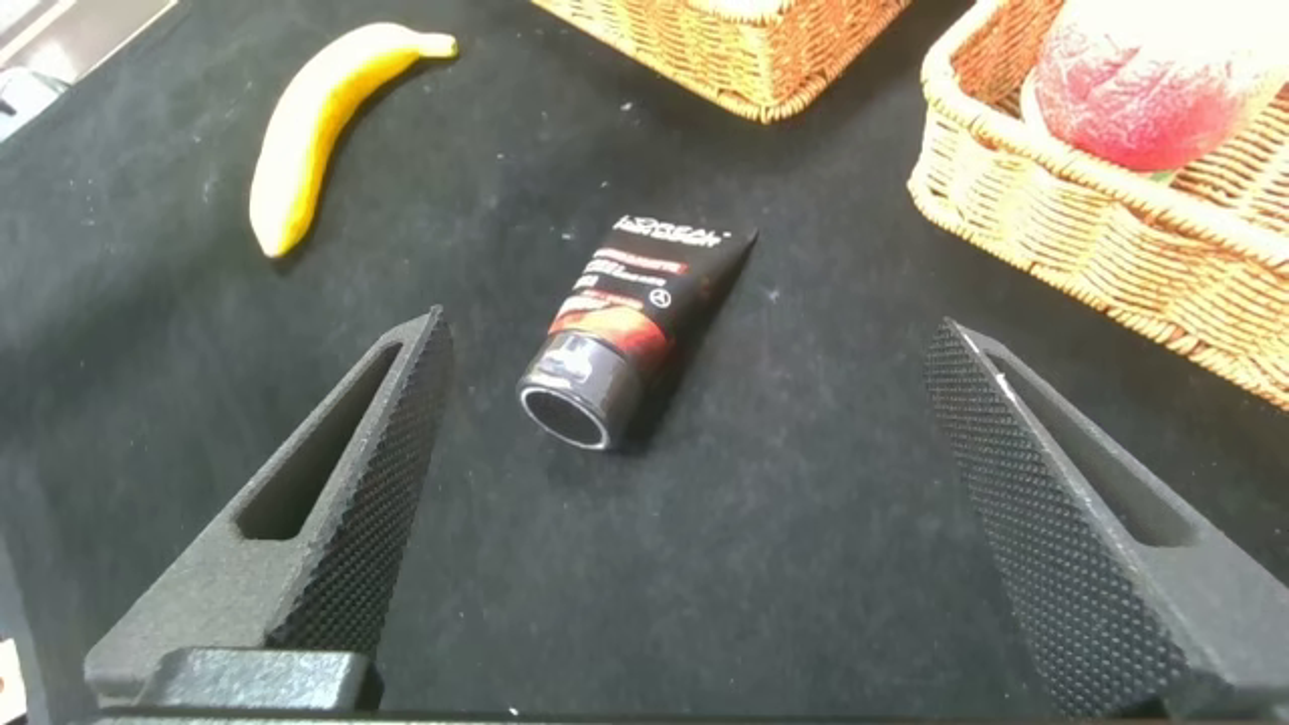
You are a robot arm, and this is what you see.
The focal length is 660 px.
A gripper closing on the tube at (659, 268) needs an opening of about 0.053 metres.
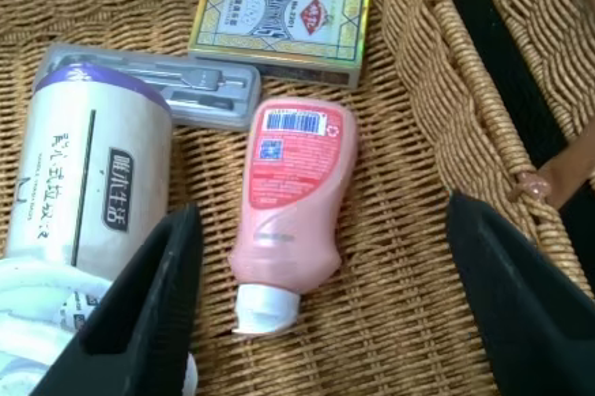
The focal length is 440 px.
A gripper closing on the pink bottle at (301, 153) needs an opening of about 0.044 metres.
